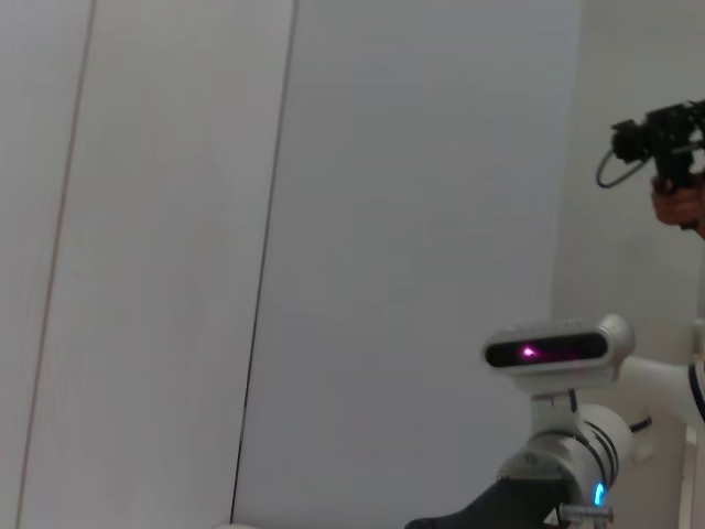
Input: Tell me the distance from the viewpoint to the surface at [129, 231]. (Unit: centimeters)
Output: 63.6 centimetres.
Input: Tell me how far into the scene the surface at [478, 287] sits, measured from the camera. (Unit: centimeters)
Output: 85.1 centimetres.
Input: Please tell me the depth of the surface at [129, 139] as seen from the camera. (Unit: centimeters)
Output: 61.5 centimetres.
